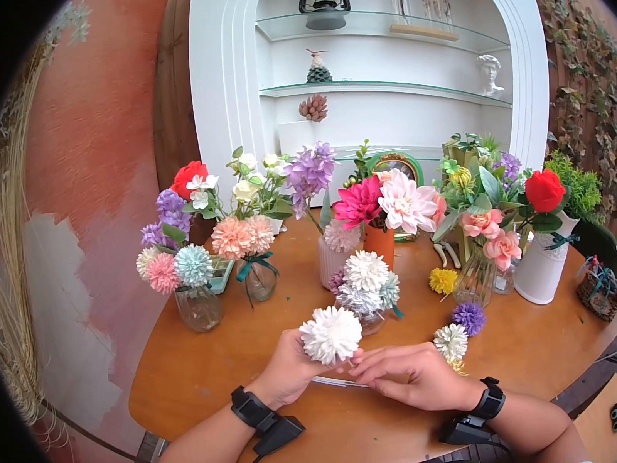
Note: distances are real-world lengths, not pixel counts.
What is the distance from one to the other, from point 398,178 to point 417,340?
264mm

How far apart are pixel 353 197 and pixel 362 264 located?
11.7cm

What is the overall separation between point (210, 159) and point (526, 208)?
2.290ft

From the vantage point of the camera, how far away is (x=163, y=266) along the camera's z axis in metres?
0.312

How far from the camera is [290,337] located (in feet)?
0.852

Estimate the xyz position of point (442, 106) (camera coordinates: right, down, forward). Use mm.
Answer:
(424, -420, 608)

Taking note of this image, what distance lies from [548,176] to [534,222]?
0.263 ft

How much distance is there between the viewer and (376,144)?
666 mm

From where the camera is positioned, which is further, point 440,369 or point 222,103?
point 222,103

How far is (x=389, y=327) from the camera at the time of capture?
37.1cm

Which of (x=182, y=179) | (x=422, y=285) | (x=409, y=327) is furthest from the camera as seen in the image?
(x=422, y=285)

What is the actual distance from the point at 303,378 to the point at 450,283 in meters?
0.339

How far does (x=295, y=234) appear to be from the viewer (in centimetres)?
69.9

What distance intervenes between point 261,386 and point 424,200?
33.9cm

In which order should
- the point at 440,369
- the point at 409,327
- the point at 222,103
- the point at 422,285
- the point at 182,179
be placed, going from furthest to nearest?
1. the point at 222,103
2. the point at 422,285
3. the point at 409,327
4. the point at 182,179
5. the point at 440,369

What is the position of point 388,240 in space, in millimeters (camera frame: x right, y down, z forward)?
(147, 16, 423)

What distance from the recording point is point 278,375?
23.4 cm

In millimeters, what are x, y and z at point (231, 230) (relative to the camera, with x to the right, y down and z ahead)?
(-119, -2, 353)

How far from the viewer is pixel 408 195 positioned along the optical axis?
1.087 ft

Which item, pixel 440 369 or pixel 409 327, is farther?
pixel 409 327

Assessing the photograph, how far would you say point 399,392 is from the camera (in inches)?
7.91

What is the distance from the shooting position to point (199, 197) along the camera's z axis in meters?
0.312

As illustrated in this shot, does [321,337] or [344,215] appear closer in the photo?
[321,337]
